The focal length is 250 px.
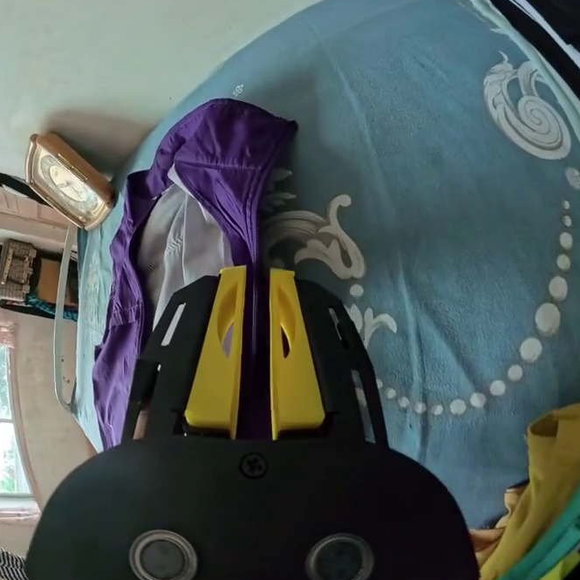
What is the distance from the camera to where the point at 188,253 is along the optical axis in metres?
0.287

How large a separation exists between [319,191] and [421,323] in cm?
15.4

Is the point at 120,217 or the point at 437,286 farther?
the point at 120,217

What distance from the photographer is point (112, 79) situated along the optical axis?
0.361 meters

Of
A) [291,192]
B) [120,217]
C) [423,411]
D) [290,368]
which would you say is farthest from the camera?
[120,217]

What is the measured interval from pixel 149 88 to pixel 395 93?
603 mm

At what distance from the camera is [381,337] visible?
0.628 feet

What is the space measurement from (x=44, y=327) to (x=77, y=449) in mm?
1783

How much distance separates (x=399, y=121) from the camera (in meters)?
0.189

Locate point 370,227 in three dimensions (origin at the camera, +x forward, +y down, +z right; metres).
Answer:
(0.204, -0.053, 0.070)

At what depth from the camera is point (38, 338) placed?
201.6 centimetres

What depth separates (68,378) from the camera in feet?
7.514

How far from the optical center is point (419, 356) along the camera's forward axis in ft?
0.564

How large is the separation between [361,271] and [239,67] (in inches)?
17.35

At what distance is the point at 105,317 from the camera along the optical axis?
596 millimetres

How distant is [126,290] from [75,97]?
1.920ft

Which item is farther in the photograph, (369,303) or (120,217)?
(120,217)

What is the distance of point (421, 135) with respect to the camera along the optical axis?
0.178 m

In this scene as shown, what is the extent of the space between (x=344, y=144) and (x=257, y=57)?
292 millimetres

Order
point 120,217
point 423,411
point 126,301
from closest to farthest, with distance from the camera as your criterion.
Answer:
point 423,411 → point 126,301 → point 120,217

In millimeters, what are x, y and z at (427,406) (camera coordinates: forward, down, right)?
(162, 88, 107)

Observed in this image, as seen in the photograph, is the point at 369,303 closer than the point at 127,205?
Yes

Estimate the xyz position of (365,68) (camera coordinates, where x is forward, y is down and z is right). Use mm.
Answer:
(206, -249, 96)
